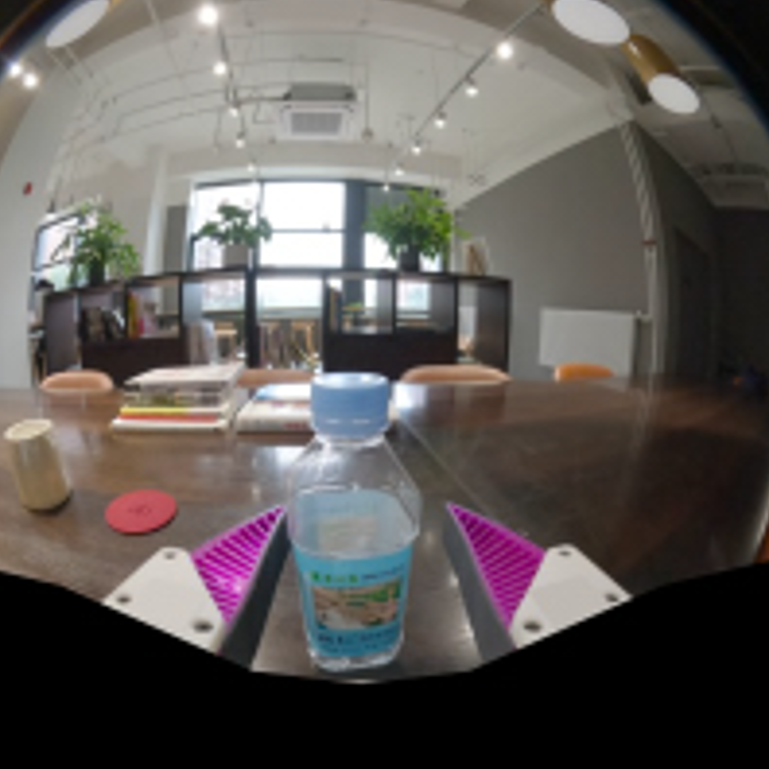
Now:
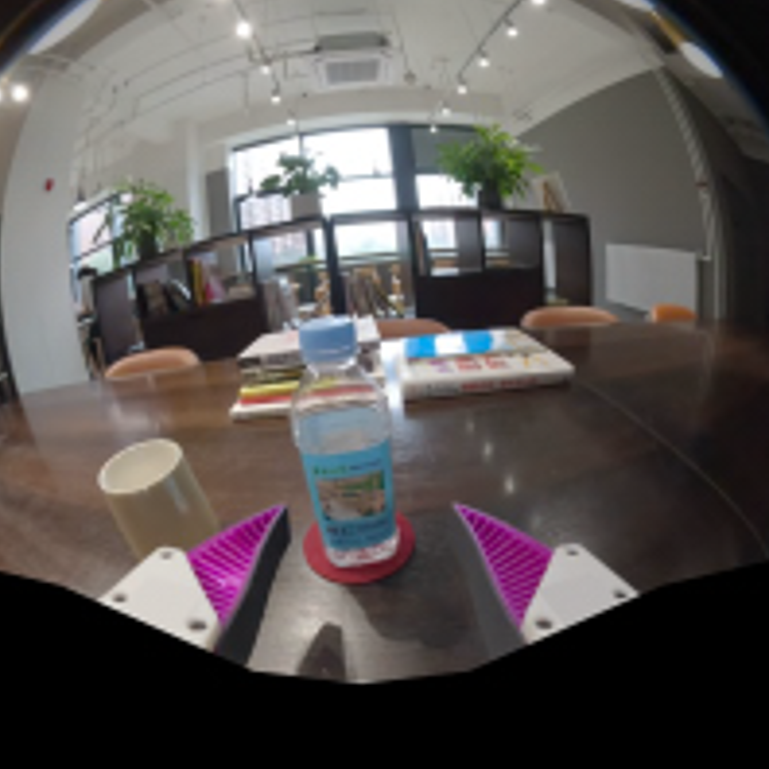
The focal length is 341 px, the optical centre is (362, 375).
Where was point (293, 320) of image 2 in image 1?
[212, 363]
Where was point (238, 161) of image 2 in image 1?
[200, 199]
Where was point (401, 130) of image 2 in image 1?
[357, 186]
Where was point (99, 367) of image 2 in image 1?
[40, 378]
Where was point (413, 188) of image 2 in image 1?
[361, 245]
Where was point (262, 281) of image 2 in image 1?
[187, 323]
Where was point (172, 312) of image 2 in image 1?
[108, 340]
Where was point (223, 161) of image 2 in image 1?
[185, 196]
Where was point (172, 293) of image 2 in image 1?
[110, 322]
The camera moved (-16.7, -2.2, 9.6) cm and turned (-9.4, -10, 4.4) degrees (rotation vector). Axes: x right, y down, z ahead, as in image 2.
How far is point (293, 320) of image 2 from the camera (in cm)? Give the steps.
Match in image 1: (212, 363)
Lens distortion: too large to triangulate
Estimated depth ≈ 176.8 cm
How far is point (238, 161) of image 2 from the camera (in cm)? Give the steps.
Match in image 1: (200, 199)
Lens distortion: too large to triangulate
Estimated depth ≈ 517.5 cm
